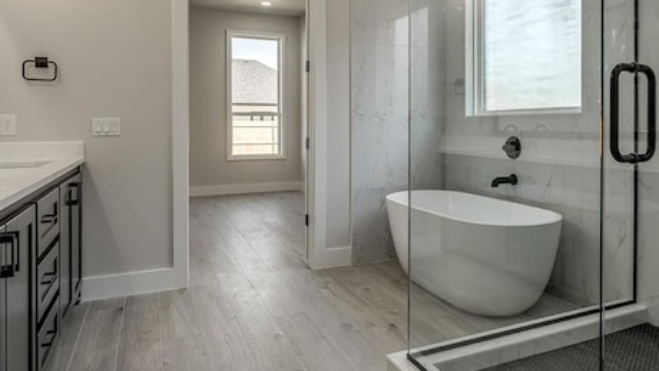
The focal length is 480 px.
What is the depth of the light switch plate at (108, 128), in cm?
297.9
